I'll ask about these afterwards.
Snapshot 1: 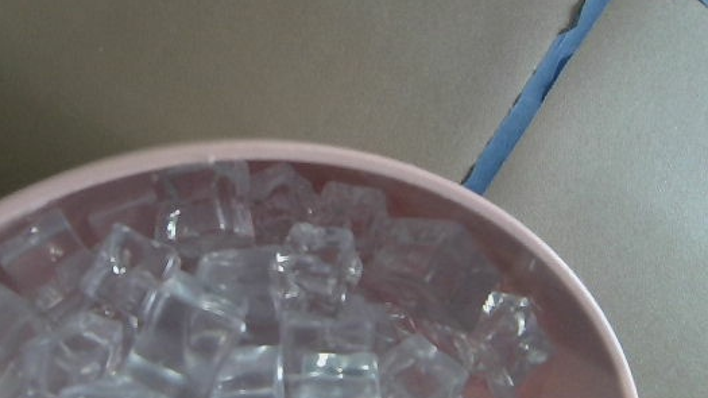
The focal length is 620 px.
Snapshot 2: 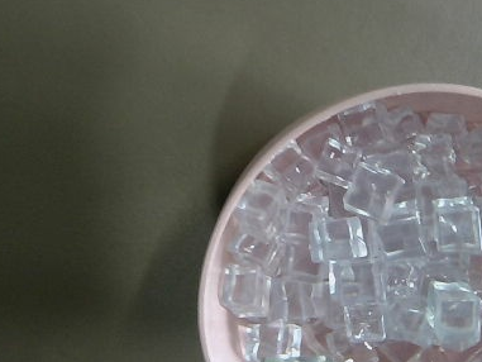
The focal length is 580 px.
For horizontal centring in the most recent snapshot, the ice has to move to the left.
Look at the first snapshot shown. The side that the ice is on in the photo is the left.
